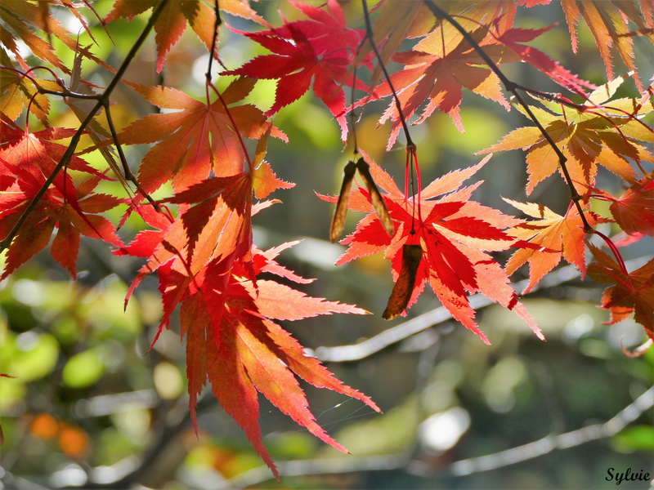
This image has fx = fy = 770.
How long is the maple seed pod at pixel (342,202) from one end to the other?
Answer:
0.017 m
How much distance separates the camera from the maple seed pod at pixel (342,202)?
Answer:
0.160 m
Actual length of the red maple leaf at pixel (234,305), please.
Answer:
0.075 m
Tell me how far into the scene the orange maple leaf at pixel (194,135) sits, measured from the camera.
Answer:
0.198 m
